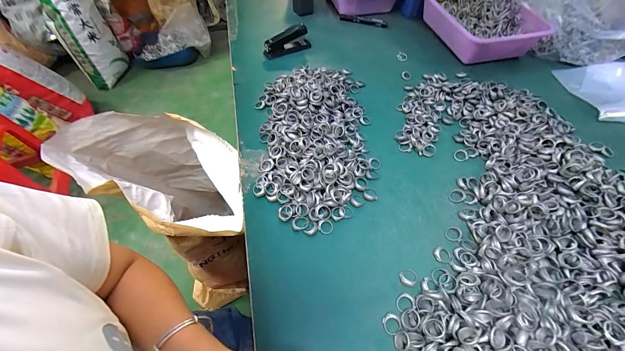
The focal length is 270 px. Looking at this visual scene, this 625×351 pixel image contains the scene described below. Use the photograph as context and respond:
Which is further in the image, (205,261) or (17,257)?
(205,261)

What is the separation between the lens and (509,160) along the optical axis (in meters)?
0.46

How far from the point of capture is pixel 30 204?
236 mm

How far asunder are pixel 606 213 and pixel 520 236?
5.82 inches

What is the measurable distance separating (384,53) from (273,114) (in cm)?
36.7

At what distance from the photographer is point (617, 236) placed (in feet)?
1.25

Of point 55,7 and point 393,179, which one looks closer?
point 393,179

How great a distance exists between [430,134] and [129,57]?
7.865 feet

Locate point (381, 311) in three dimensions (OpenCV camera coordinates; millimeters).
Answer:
(86, 169, 334)

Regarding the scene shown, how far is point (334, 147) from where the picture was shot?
1.522ft

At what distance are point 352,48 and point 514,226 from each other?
56.3 centimetres

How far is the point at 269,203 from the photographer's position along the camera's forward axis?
428mm

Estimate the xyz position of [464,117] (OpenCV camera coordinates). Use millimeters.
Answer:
(312, -120, 553)

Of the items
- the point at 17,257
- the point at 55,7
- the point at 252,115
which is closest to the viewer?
the point at 17,257

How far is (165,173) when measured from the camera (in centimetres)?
79.9

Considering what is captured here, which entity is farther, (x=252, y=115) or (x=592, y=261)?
(x=252, y=115)

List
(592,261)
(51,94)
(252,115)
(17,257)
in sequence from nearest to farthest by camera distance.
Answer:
1. (17,257)
2. (592,261)
3. (252,115)
4. (51,94)

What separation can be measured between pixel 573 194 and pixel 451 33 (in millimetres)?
484

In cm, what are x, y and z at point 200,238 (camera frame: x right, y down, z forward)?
(-21.3, 12.1, 51.4)

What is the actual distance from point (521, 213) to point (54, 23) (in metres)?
2.68

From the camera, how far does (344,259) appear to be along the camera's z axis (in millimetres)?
375

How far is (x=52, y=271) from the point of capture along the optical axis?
213 millimetres

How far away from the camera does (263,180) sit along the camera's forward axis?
450 mm
